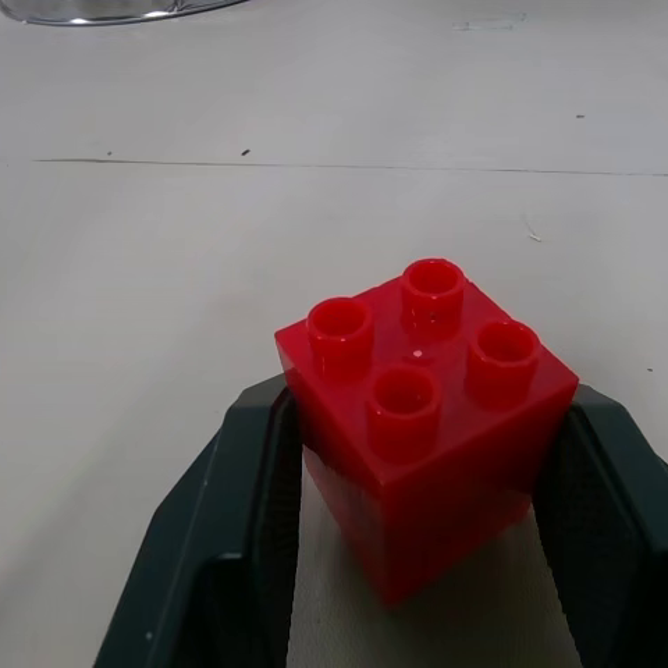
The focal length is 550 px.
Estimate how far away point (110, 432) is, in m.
0.111
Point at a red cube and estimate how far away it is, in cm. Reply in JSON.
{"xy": [433, 397], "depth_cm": 6.7}
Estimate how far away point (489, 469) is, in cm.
7.6
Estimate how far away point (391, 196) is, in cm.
16.5
